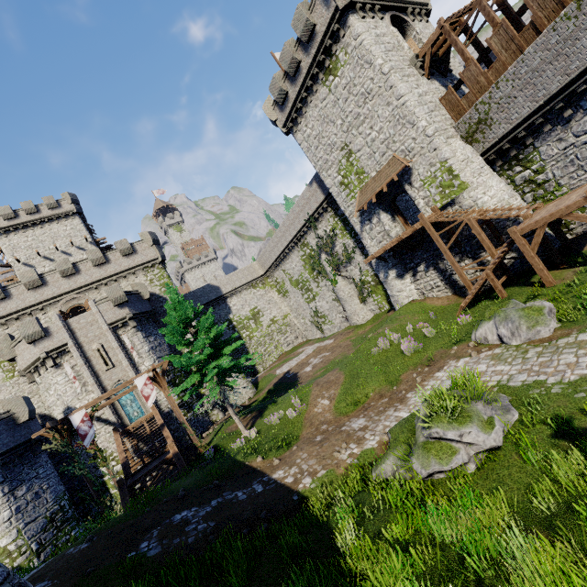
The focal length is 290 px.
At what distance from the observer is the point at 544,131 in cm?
1570

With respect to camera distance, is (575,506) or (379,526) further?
(379,526)

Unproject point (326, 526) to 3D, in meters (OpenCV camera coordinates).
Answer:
(0.82, 5.82, 7.35)

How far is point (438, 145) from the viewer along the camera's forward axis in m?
18.3

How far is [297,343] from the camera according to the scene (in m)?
47.2

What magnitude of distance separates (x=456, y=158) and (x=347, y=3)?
12.0m

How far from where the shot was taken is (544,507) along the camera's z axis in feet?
17.7

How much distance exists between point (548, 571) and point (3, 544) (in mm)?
28901

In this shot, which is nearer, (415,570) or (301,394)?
(415,570)

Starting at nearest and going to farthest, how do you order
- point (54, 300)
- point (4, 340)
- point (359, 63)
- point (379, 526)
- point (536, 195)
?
point (379, 526), point (536, 195), point (359, 63), point (4, 340), point (54, 300)

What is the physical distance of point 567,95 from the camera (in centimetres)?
1427

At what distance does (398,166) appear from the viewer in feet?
66.2

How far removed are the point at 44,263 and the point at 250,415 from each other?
124 feet

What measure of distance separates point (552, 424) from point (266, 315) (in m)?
42.2

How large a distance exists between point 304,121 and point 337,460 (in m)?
25.6

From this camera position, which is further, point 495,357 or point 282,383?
point 282,383

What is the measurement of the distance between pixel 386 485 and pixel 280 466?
5.45m

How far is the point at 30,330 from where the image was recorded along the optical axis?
2502 centimetres

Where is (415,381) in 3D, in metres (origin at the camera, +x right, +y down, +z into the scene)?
(5.68, 4.07, 13.62)

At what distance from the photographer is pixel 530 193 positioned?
17922mm

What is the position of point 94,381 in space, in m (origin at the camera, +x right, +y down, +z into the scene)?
(-17.65, 7.75, 25.97)

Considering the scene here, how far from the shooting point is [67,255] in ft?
136

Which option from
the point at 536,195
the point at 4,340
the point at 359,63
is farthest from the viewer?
the point at 4,340
